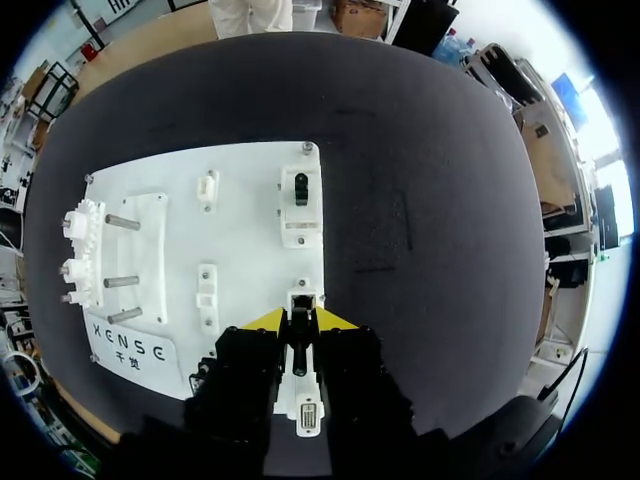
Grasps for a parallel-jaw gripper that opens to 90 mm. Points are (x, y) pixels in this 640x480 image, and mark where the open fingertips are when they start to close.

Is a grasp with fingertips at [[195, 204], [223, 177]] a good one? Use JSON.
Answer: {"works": true}

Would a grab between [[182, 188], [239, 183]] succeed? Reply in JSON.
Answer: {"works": true}

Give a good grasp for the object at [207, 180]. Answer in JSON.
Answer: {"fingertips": [[191, 189], [227, 186]]}

